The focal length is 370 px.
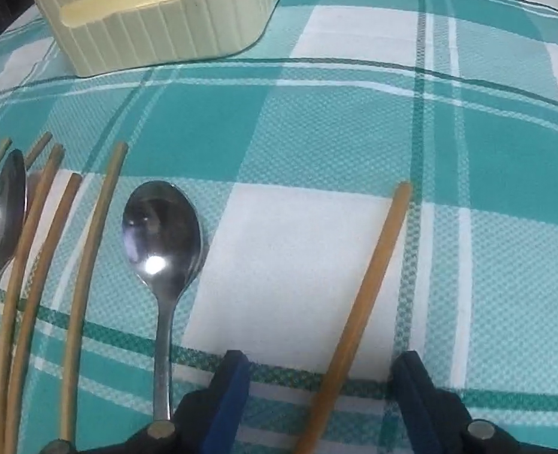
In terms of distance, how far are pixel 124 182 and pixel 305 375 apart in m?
0.13

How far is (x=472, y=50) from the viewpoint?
199 millimetres

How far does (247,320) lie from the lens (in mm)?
131

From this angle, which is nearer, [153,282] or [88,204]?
[153,282]

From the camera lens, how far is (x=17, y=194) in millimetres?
161

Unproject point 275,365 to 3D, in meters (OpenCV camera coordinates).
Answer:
(-0.002, 0.048, 0.122)

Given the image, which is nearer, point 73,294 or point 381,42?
point 73,294

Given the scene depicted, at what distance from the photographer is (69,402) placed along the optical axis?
0.12 meters

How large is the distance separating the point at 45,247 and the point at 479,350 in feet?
0.66

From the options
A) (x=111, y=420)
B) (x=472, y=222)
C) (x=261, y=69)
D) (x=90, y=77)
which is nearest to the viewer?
(x=111, y=420)

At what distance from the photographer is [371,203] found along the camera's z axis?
0.15m

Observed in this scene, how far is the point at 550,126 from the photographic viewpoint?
16.0cm

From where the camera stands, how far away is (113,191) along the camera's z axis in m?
0.17

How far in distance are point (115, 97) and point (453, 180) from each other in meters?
0.21

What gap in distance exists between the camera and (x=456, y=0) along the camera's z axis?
0.24 metres

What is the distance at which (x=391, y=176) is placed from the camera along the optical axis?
15.4cm

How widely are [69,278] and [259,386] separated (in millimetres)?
102

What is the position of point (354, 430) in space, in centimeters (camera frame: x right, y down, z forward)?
(2.4, 6.7, 10.6)

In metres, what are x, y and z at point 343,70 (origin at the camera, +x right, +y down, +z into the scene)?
(0.035, -0.090, 0.195)

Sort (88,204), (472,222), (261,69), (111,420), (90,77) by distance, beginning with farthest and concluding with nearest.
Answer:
1. (90,77)
2. (261,69)
3. (88,204)
4. (472,222)
5. (111,420)

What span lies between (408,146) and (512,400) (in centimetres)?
11.9

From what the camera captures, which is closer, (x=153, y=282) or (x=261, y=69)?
(x=153, y=282)

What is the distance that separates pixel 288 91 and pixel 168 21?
0.09 metres
